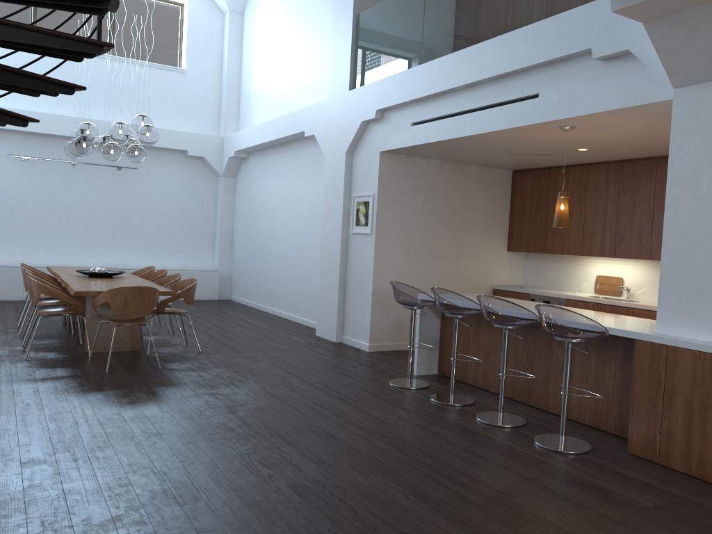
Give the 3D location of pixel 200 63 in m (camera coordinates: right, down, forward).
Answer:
(-3.18, -4.16, 12.60)

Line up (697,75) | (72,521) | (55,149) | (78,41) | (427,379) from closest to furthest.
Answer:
(72,521), (78,41), (697,75), (427,379), (55,149)

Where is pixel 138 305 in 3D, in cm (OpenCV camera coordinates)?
(-213, 38, 604)

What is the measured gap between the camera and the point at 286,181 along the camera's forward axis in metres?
10.6

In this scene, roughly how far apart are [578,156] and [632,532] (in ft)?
16.3

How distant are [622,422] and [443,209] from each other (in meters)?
4.11

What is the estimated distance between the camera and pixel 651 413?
417 centimetres

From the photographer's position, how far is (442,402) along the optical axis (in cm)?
540

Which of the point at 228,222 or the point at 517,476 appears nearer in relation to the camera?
the point at 517,476

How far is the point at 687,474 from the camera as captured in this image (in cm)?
397

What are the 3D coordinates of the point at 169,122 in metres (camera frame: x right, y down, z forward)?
(-3.74, -2.91, 12.36)

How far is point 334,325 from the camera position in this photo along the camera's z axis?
8.35 meters

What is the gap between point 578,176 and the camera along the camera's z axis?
778 cm

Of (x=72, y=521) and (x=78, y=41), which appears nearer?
(x=72, y=521)

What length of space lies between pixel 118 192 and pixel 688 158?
34.2 ft

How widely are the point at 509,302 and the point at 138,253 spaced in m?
9.32

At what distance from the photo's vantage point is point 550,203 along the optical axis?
8.15 meters

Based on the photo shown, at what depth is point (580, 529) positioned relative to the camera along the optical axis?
10.2ft

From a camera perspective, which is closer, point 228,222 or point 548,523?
point 548,523

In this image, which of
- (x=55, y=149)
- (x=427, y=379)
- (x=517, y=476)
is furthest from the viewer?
(x=55, y=149)

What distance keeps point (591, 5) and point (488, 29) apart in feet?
4.11

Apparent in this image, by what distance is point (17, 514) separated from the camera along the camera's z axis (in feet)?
9.66

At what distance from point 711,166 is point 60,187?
35.5 feet
